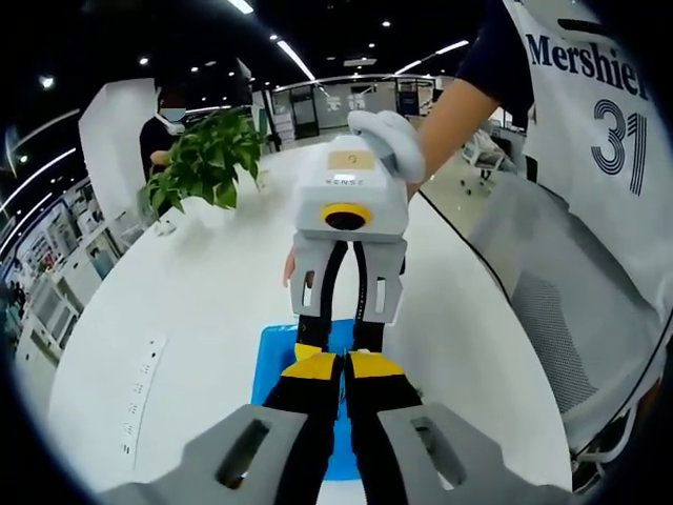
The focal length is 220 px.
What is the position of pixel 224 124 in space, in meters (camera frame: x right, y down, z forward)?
(-0.329, -0.368, 0.491)

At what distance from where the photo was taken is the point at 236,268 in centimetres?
42.5

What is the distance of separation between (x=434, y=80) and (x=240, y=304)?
275.46 inches

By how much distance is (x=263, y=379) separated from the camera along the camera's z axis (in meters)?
0.195

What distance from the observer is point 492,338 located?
0.227 m

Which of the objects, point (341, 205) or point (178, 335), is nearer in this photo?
point (341, 205)

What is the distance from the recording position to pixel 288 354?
0.256m

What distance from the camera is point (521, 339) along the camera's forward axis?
211 mm

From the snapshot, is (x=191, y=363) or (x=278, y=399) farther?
(x=191, y=363)

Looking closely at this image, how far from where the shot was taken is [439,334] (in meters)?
0.254

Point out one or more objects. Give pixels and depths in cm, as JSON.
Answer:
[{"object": "potted plant", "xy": [205, 159], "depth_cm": 42.8}]

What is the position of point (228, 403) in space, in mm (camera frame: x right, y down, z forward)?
(-138, 184, 203)

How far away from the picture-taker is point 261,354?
0.689ft

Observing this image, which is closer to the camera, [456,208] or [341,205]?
[341,205]

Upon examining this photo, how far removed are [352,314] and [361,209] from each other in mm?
218

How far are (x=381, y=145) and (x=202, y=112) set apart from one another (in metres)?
6.118

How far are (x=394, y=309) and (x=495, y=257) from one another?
0.311 metres

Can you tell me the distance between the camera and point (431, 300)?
0.301 metres
